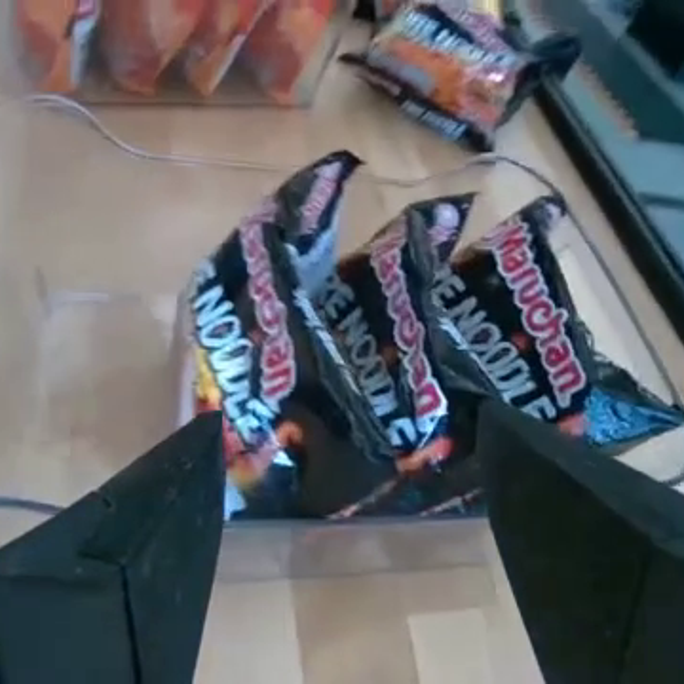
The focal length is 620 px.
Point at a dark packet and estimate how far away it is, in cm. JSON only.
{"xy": [504, 301], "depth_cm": 25.4}
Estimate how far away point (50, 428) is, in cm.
26.7
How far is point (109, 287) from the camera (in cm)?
32.4
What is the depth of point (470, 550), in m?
0.28
